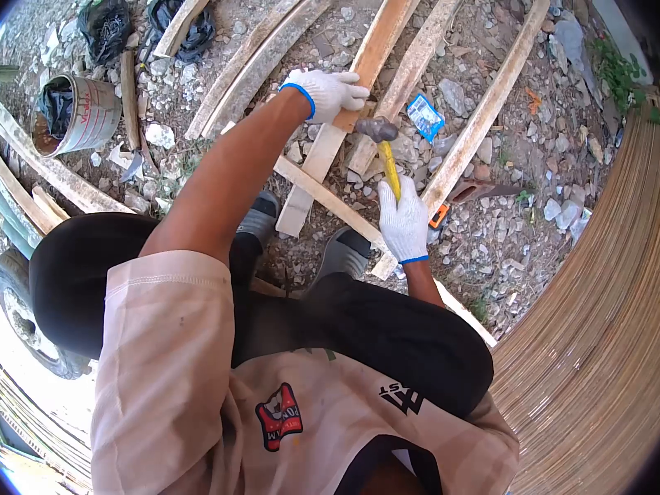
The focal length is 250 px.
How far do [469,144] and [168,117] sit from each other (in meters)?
0.700

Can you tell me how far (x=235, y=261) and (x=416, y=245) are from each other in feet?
1.174

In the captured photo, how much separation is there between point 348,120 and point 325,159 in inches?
3.58

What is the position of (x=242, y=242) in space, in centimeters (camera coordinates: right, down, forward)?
(-18.2, -1.1, 50.5)

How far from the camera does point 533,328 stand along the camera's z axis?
0.676 meters

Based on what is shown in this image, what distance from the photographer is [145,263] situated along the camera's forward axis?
5.33 inches

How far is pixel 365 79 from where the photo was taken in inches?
15.95

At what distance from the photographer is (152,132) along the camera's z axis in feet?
1.379

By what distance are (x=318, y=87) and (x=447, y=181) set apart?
1.260ft

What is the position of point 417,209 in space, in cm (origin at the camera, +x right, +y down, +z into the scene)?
(13.7, -5.8, 37.6)

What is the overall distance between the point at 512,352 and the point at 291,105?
1.000 metres

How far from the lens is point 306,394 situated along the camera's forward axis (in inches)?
8.11

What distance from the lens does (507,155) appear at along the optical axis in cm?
59.0

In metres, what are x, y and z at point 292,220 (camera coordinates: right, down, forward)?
(-0.079, -0.057, 0.535)

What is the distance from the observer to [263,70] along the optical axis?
39.0cm

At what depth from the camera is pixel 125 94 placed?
339 millimetres

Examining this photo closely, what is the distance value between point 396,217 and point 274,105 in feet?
0.806

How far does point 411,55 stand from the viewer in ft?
1.322
